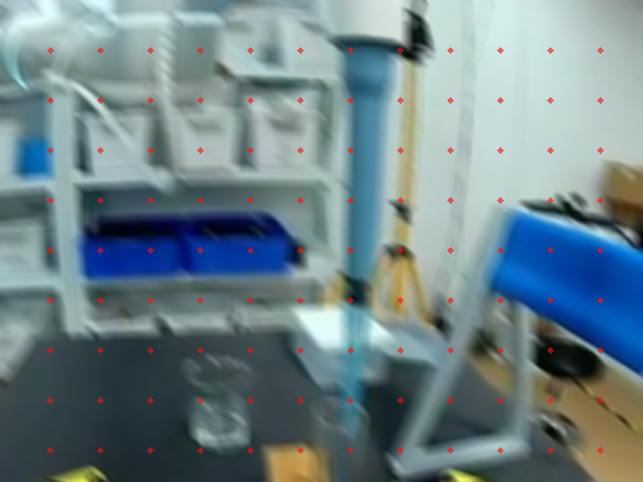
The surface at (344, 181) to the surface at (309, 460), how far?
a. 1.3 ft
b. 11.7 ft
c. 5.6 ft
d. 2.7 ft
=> c
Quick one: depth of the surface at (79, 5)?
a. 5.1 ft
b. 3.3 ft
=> a
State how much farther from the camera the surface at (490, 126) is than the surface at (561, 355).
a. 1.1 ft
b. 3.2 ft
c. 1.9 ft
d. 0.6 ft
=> b
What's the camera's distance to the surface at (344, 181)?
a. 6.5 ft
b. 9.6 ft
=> a
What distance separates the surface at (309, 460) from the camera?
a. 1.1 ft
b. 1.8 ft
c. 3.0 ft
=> a
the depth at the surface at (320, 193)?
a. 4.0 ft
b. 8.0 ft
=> b
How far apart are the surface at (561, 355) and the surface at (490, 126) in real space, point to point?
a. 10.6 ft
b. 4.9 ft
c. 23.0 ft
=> b
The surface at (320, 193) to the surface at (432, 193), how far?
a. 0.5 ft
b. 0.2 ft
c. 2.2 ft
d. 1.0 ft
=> c
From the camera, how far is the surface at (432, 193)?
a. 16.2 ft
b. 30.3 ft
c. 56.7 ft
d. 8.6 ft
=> d
